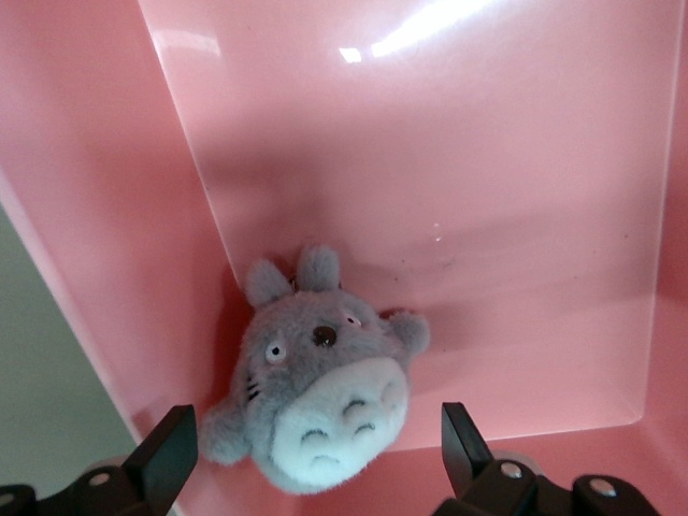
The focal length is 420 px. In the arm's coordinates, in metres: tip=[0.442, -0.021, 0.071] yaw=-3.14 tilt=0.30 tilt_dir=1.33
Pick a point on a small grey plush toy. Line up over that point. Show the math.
Small grey plush toy: pixel (316, 402)
Where the gripper would land: (320, 404)
Gap right in the image ≈ -0.002 m
Gap up in the image ≈ 0.000 m
Image right, in the arm's axes = (cos(yaw), sin(yaw)) = (cos(-3.14), sin(-3.14)) = (-1.000, -0.002)
Image up, in the arm's axes = (-sin(yaw), cos(yaw)) = (0.002, -1.000)
Move = gap right * image right + gap up * image up = -0.002 * (-1.000, -0.002) + 0.000 * (0.002, -1.000) = (0.002, 0.000) m
Target = tip + move = (0.442, -0.021) + (0.002, 0.000) = (0.444, -0.021) m
Length of the move = sqrt(0.002^2 + 0.000^2) = 0.002 m
Already lined up (within 0.02 m)? 0.002 < 0.02, so yes
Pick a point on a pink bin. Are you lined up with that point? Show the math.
Pink bin: pixel (484, 151)
Where the gripper would land: (320, 404)
Gap right in the image ≈ 0.070 m
Gap up in the image ≈ 0.089 m
Image right, in the arm's axes = (cos(yaw), sin(yaw)) = (cos(-3.14), sin(-3.14)) = (-1.000, -0.002)
Image up, in the arm's axes = (-sin(yaw), cos(yaw)) = (0.002, -1.000)
Move = gap right * image right + gap up * image up = 0.070 * (-1.000, -0.002) + 0.089 * (0.002, -1.000) = (-0.070, -0.089) m
Target = tip + move = (0.442, -0.021) + (-0.070, -0.089) = (0.372, -0.110) m
Length of the move = sqrt((-0.070)^2 + (-0.089)^2) = 0.113 m
Lined up (within 0.02 m)? 0.113 >= 0.02, so no
